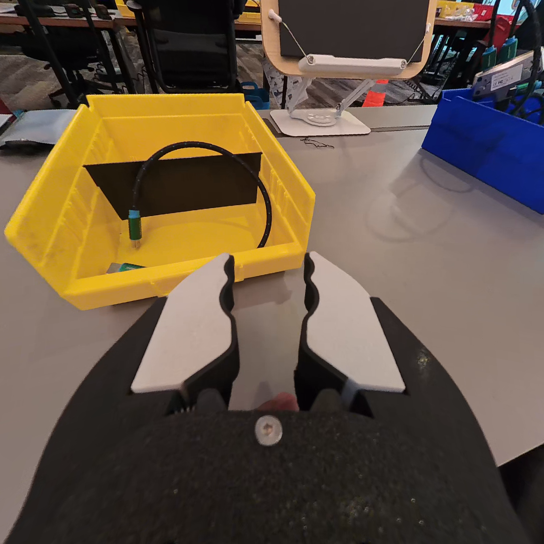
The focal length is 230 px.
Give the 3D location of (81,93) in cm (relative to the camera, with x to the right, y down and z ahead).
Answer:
(-179.2, -168.0, 214.9)

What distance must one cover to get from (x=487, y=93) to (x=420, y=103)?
3.56 meters

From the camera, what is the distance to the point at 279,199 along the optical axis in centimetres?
25.2

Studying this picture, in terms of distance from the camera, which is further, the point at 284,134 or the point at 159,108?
the point at 284,134

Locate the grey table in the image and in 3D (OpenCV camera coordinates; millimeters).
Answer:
(412,265), at (178, -9, 289)

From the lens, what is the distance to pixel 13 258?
25.6 cm

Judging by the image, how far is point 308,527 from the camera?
37 millimetres

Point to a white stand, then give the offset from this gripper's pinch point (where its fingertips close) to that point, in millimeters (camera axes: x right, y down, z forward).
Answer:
(344, 61), offset (130, -362, 261)

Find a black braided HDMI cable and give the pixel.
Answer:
(266, 203)

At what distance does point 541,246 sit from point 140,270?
1.683 feet

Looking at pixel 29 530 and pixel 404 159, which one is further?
pixel 404 159

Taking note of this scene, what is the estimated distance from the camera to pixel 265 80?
2.19m

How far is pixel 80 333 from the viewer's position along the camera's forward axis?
20.9 cm

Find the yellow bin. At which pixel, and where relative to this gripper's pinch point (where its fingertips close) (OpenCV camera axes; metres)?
(73, 282), offset (-0.157, 0.018, 0.039)

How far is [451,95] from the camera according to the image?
0.46m

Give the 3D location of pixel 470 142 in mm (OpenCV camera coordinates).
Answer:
(372, -242, 428)

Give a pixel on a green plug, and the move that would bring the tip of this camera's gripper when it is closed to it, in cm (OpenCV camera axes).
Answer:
[135,225], offset (-15.2, -4.2, 11.1)

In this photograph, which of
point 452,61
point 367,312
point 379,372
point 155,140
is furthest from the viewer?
point 452,61

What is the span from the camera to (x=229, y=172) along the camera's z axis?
0.963ft

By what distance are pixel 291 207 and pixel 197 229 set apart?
14.1 centimetres

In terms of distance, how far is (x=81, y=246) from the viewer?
0.675ft

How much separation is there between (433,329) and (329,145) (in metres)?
0.43
